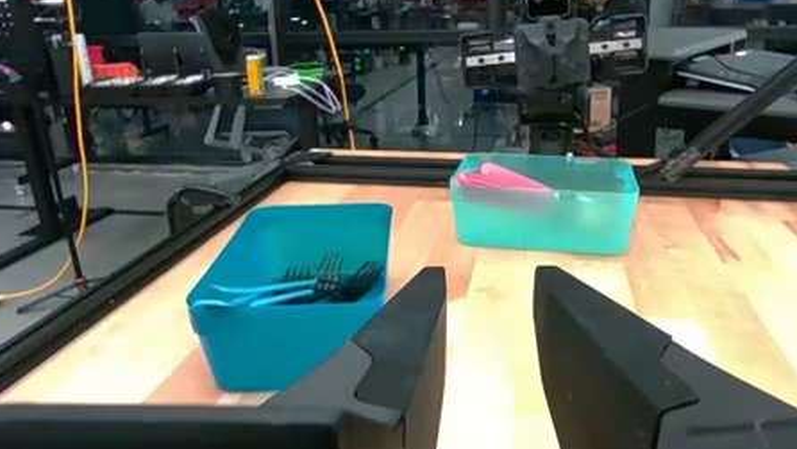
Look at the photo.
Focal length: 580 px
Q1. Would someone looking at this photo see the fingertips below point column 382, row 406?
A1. No.

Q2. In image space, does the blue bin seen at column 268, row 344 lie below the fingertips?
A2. Yes.

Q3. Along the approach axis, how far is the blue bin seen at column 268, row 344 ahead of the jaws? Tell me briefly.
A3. Still 0.212 metres.

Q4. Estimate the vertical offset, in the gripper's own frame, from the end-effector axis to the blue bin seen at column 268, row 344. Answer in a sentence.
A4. The gripper should go 0.161 metres down.

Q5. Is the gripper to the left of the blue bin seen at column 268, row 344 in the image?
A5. No.

